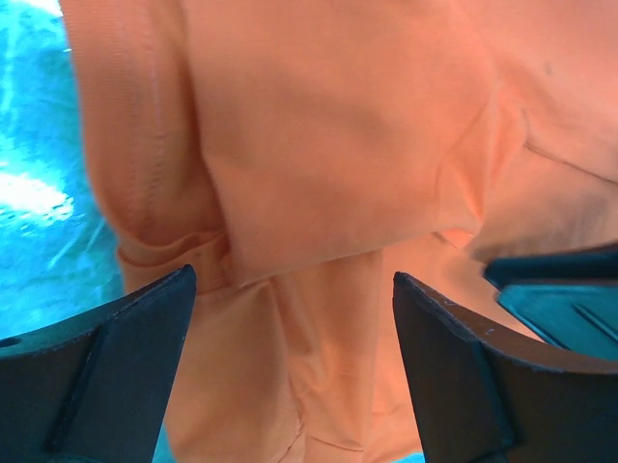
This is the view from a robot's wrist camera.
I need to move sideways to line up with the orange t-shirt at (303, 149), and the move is 4 mm right.
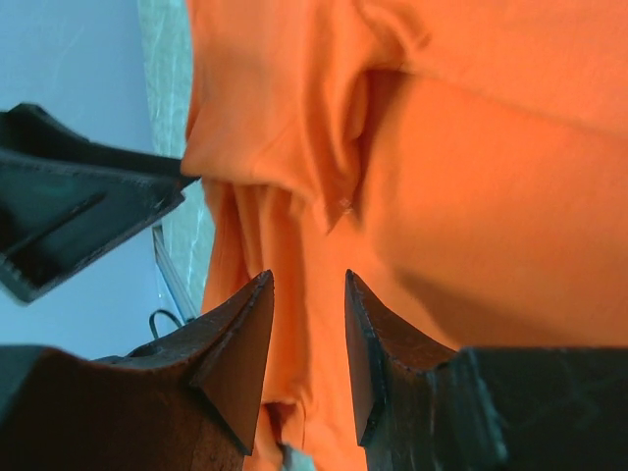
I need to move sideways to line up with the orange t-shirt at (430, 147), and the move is 41 mm right.
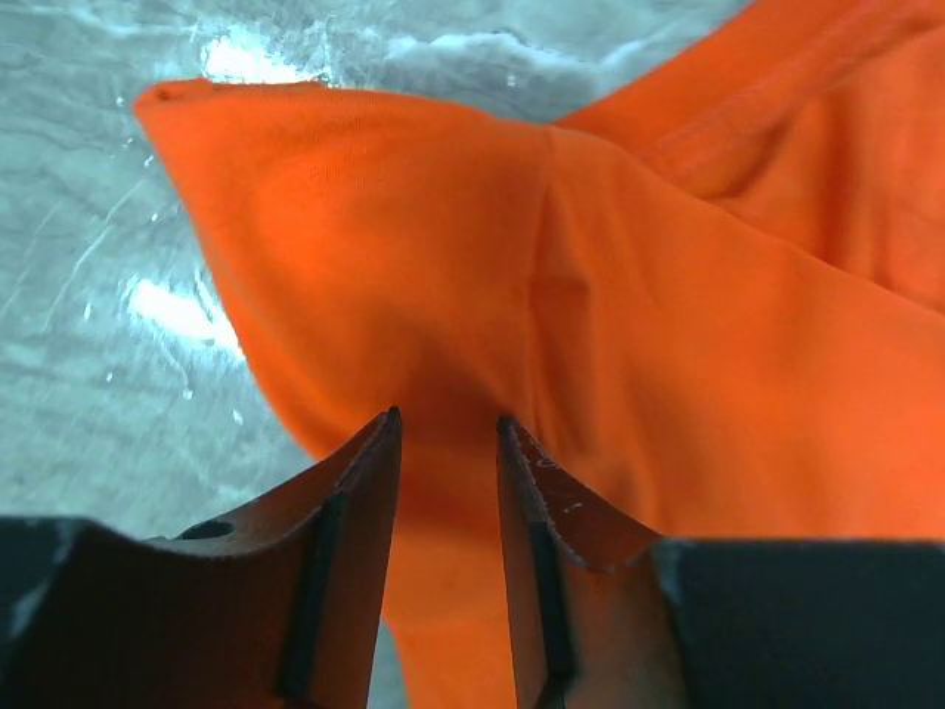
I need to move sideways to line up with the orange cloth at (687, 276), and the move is 63 mm right.
